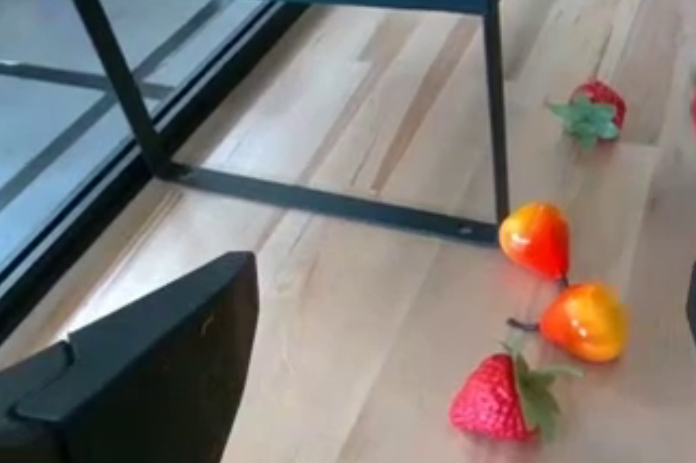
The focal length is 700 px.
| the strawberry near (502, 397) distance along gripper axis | 11.5 cm |
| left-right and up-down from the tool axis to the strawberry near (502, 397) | 2.0 cm to the right, 10.5 cm down |
